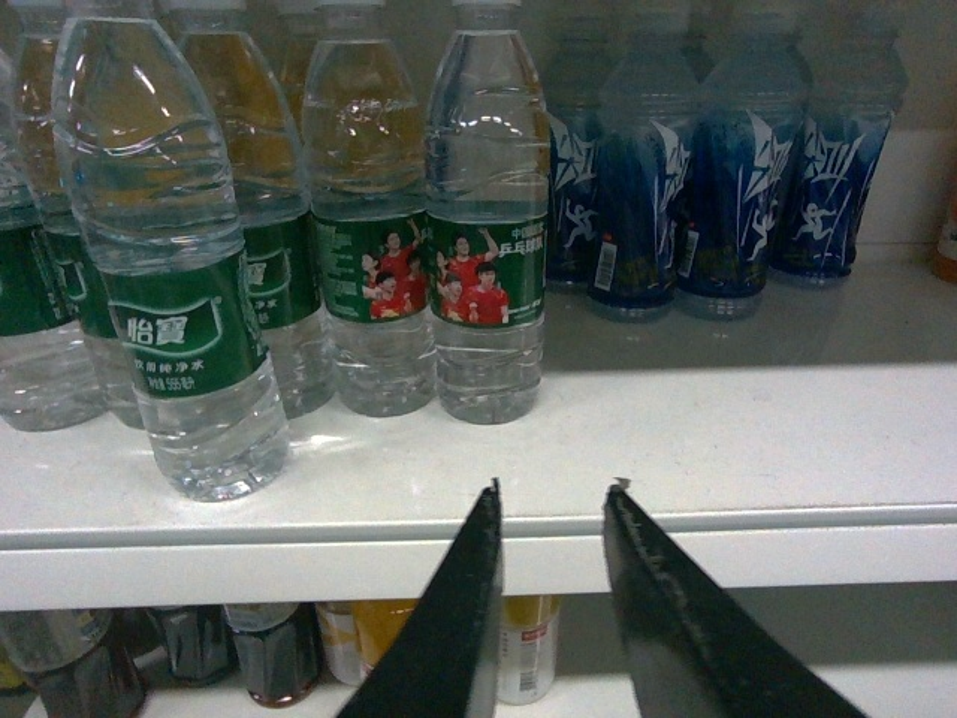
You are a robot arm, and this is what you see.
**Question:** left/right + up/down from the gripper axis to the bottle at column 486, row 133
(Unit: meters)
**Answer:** left by 0.014 m, then up by 0.026 m

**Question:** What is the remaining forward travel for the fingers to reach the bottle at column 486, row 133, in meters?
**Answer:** about 0.216 m

